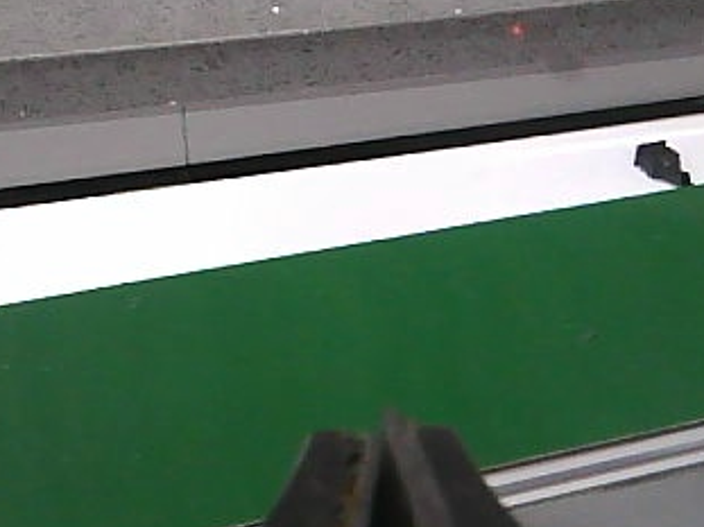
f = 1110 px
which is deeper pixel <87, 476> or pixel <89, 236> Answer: Pixel <89, 236>.
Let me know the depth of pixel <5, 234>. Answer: Approximately 643mm.
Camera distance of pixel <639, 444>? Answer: Approximately 419mm.
